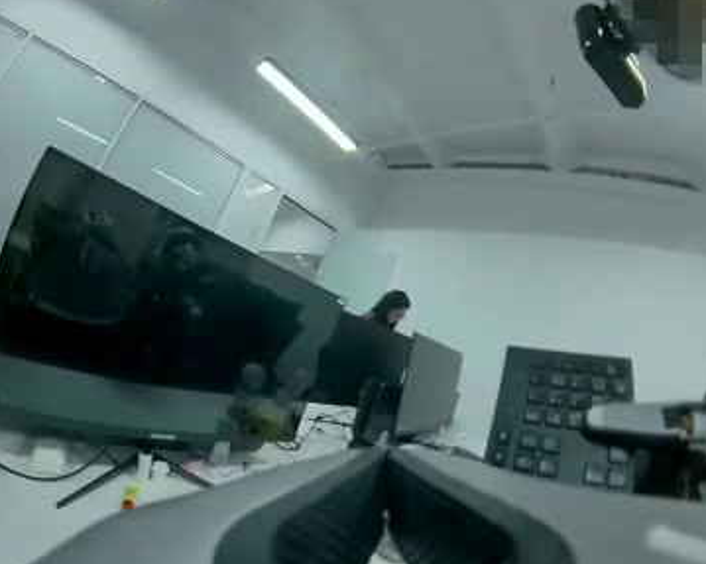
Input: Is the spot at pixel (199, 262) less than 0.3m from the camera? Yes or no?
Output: no
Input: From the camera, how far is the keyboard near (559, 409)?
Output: approximately 0.21m
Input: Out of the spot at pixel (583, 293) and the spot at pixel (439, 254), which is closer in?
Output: the spot at pixel (583, 293)
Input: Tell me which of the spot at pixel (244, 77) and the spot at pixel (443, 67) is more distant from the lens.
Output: the spot at pixel (244, 77)
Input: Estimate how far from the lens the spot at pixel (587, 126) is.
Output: approximately 2.17m
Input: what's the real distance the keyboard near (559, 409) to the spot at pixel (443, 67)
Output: approximately 3.10m
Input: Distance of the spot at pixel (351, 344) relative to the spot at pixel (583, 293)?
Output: approximately 2.16m
